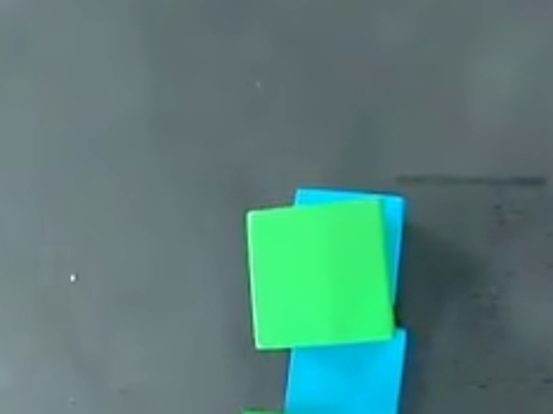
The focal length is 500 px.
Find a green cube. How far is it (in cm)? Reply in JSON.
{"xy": [317, 259], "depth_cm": 10.4}
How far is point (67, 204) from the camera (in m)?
0.185
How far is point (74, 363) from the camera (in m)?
0.178
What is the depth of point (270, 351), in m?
0.164
